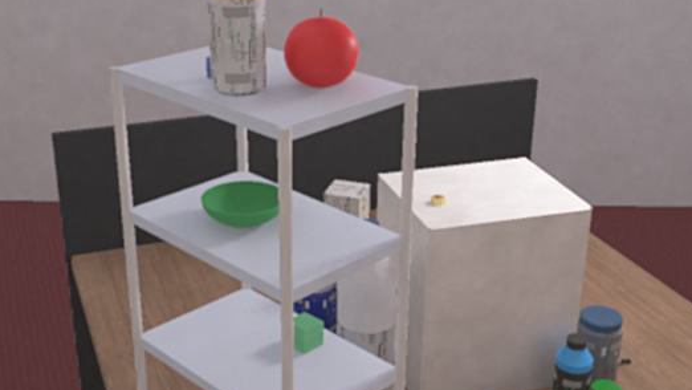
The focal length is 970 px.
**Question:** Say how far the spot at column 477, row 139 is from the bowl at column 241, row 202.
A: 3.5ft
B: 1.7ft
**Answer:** A

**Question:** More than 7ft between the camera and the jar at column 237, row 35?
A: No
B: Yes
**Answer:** A

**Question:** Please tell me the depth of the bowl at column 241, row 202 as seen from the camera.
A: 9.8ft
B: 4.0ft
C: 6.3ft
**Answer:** B

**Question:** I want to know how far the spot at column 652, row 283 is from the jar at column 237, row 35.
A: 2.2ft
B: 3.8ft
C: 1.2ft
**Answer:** B

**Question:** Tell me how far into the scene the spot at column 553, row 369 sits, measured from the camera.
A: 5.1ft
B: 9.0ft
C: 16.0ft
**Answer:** A

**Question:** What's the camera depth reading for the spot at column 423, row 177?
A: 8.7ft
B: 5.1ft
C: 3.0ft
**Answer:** B

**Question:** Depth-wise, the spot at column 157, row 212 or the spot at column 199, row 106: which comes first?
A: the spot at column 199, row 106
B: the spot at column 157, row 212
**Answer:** A

